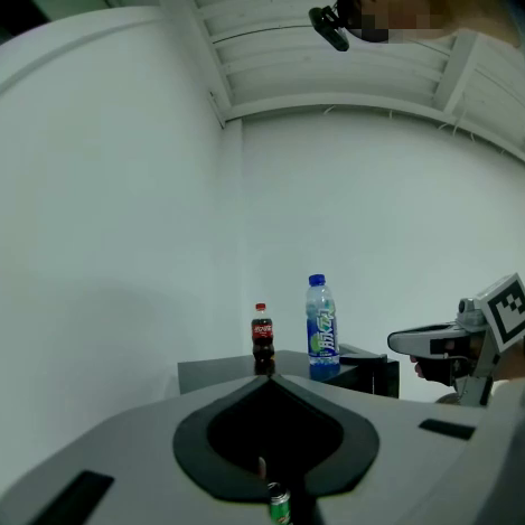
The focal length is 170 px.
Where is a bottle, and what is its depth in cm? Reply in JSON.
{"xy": [322, 339], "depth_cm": 34.5}
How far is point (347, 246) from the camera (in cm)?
75.8
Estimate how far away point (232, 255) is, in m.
0.81
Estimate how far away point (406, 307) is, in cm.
65.4
